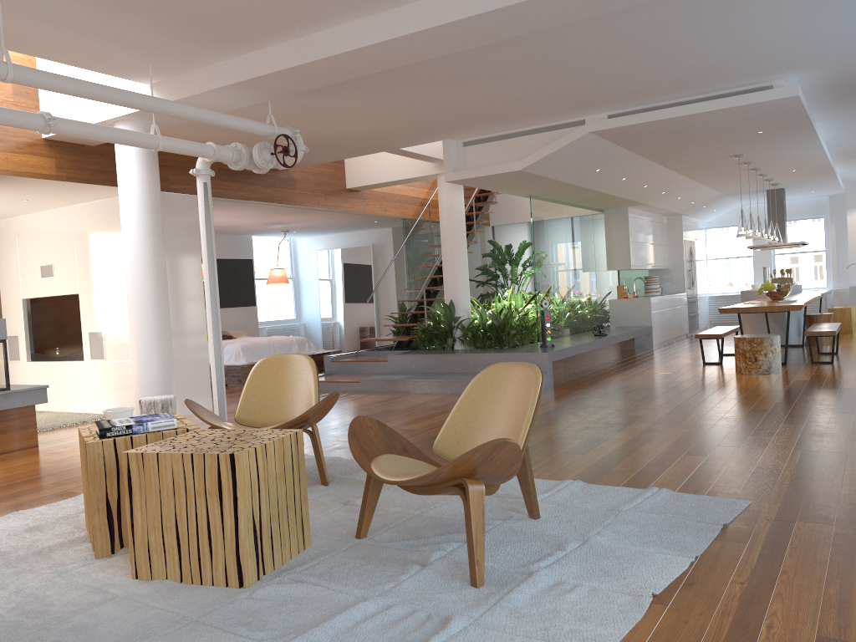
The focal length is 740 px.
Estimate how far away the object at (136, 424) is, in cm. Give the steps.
Endpoints: (97, 430), (176, 420)
Actual span ≈ 37.4 cm
Apparent span = sqrt((176 - 97)^2 + (430 - 420)^2) = 80 px
Depth = focal length * actual span / apparent span = 740 * 37.4 / 80 = 345.9 cm
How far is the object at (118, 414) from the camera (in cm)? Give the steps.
Endpoints: (103, 414), (134, 411)
Actual span ≈ 15.4 cm
Apparent span = sqrt((134 - 103)^2 + (414 - 411)^2) = 31 px
Depth = focal length * actual span / apparent span = 740 * 15.4 / 31 = 367.6 cm
